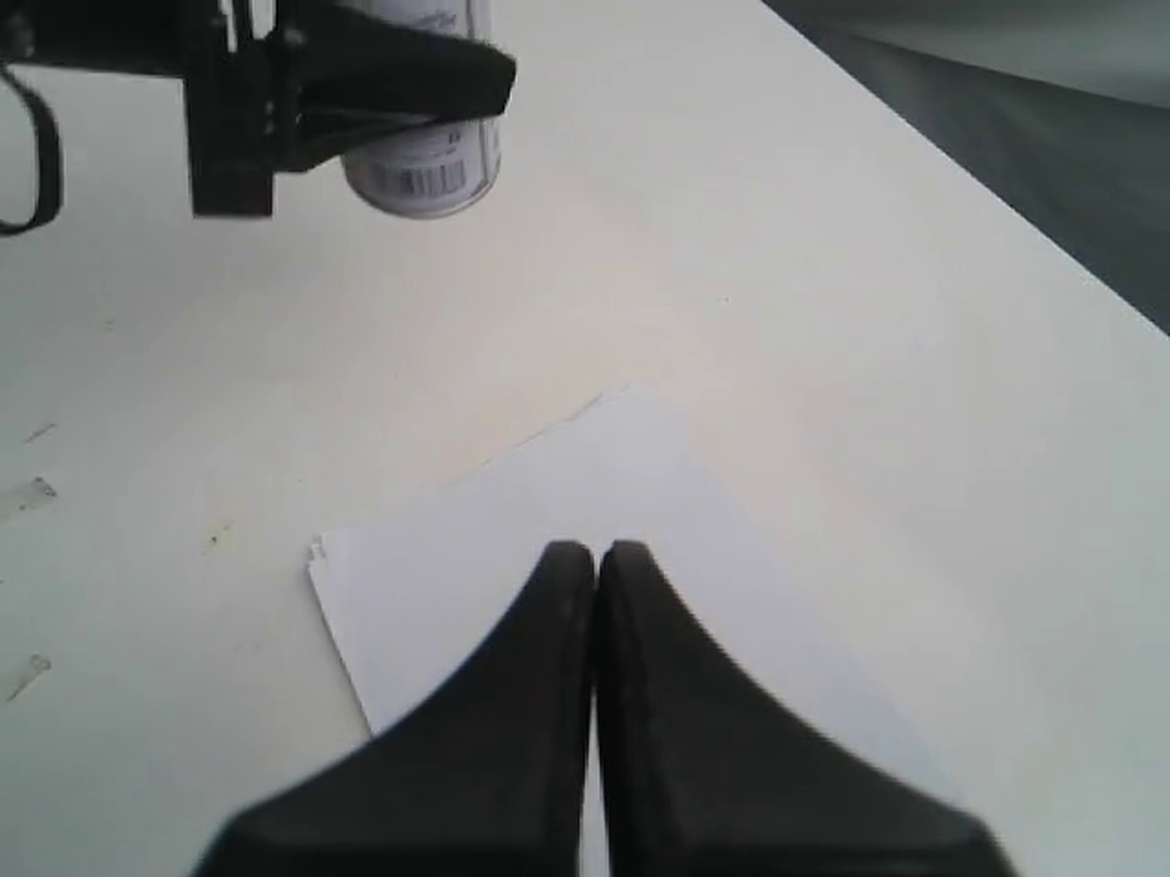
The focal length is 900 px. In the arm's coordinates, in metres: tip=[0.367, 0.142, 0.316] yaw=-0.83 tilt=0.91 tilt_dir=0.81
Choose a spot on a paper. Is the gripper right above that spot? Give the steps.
Paper: at (412, 585)
Spot straight below the gripper: (640, 867)
Offset right in the picture ≈ -0.119 m
Offset up in the picture ≈ 0.134 m
Picture right, in the arm's axes = (cos(yaw), sin(yaw)) = (cos(-0.83), sin(-0.83)) = (0.675, -0.738)
Picture up, in the arm's axes = (-sin(yaw), cos(yaw)) = (0.738, 0.675)
Move = offset right × picture right + offset up × picture up = -0.119 × (0.675, -0.738) + 0.134 × (0.738, 0.675) = (0.019, 0.178) m
New position = tip + move = (0.367, 0.142) + (0.019, 0.178) = (0.386, 0.320) m
Distance to move = √(0.019² + 0.178²) = 0.179 m
Lined up (within 0.02 m)? 0.179 ≥ 0.02, so no
